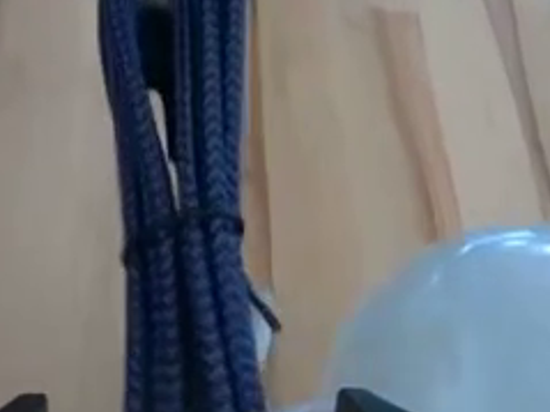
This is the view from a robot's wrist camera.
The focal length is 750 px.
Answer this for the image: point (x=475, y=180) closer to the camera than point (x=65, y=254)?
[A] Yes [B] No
[B] No
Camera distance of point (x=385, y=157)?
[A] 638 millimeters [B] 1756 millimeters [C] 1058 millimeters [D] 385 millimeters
[D] 385 millimeters
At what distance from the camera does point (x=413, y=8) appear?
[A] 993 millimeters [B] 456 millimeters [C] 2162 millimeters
[B] 456 millimeters
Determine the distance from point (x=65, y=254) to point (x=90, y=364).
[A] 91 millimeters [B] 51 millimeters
[B] 51 millimeters
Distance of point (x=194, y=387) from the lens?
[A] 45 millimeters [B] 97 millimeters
[B] 97 millimeters
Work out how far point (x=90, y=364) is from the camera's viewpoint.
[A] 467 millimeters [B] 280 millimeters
[B] 280 millimeters
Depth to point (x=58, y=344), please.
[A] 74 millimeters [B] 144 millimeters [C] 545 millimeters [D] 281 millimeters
[D] 281 millimeters
